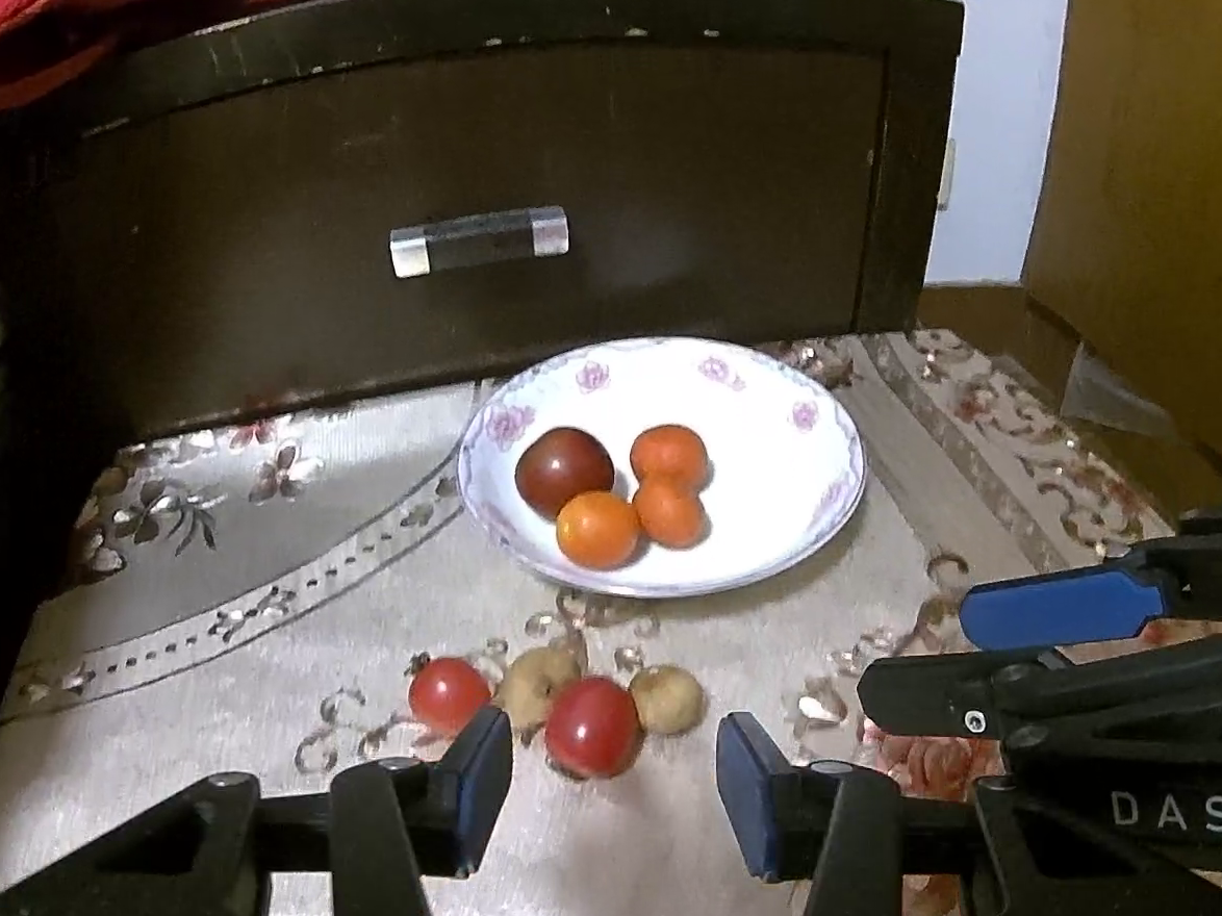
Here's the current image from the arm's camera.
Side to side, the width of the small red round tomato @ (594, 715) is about 3.2 cm.
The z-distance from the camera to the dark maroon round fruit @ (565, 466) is 32.6 cm.
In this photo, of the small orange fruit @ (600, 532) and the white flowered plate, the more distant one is the white flowered plate.
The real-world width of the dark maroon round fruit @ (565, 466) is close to 4.1 cm.
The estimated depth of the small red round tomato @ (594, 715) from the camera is 25.3 cm.
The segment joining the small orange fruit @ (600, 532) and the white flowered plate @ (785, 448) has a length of 11.7 cm.
